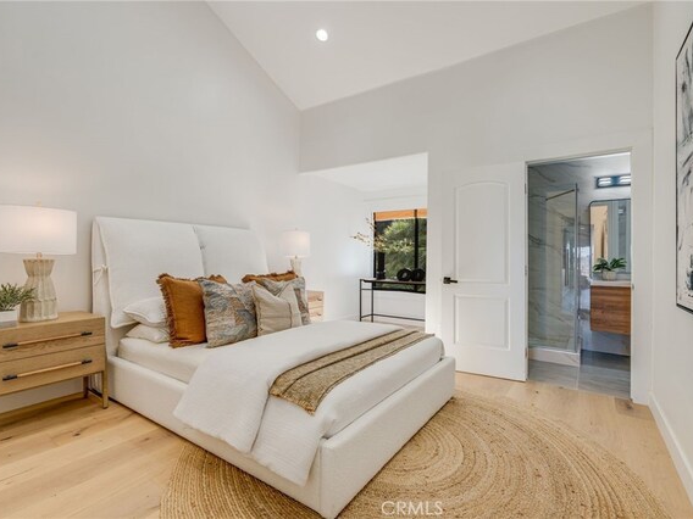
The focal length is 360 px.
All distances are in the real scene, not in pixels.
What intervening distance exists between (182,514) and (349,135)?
12.9ft

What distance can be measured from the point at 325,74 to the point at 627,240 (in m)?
4.00

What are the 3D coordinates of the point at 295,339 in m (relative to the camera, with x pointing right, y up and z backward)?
(-0.33, -0.51, -2.30)

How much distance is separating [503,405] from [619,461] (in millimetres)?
794

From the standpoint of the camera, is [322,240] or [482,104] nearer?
[482,104]

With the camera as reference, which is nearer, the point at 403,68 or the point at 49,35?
the point at 49,35

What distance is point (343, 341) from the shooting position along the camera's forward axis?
232 centimetres

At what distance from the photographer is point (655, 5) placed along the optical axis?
273cm

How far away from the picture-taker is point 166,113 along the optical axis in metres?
3.25

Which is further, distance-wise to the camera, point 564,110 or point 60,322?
point 564,110

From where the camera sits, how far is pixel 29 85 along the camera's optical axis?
2.42 metres

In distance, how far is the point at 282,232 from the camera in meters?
4.57

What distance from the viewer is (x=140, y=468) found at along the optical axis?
1.82 metres

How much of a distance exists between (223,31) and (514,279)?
12.7 feet

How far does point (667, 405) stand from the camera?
2.25 metres

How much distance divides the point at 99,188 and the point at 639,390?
14.7ft

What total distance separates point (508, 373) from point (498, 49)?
2989 mm

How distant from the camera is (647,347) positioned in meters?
2.82

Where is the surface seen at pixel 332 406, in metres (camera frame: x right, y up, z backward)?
(-0.06, -0.63, -1.55)

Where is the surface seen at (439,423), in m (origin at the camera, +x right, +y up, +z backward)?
(0.61, -1.08, -2.40)

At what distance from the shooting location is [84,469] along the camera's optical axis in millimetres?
1792

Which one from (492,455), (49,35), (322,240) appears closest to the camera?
(492,455)

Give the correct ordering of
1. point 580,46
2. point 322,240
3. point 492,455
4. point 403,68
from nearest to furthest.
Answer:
1. point 492,455
2. point 580,46
3. point 403,68
4. point 322,240
